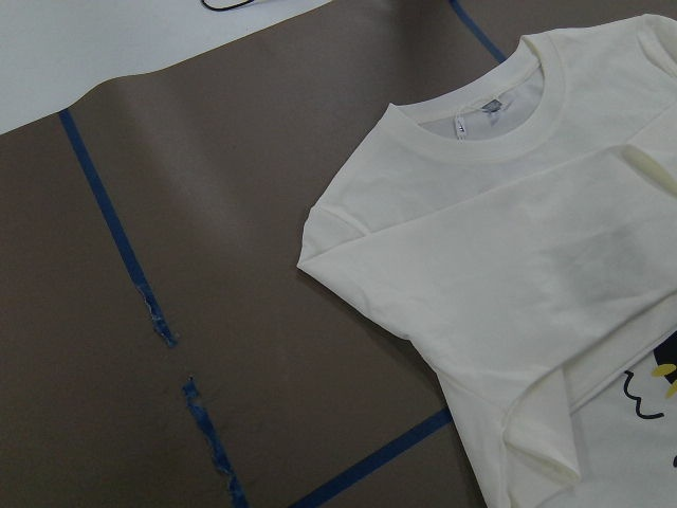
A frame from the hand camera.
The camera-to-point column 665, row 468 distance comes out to 342mm.
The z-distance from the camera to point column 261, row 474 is 336mm.
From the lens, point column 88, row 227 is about 406mm away.
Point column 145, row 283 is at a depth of 388mm.
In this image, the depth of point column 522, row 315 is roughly 382mm.
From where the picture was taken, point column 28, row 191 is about 418mm away.
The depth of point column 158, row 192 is 421mm.
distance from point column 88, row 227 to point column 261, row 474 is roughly 243mm
